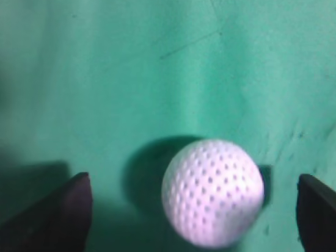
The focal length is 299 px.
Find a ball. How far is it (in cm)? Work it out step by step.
Position in the image: (212, 193)
Edges: (178, 234), (245, 151)
Size in the image = √((245 - 178)² + (234 - 151)²) = 107 px
Real size ≈ 4.2 cm
Depth = focal length · real size / size in the image = 299 · 4.2 / 107 = 11.7 cm
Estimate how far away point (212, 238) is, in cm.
11.3
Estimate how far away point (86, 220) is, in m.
0.112
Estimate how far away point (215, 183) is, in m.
0.110
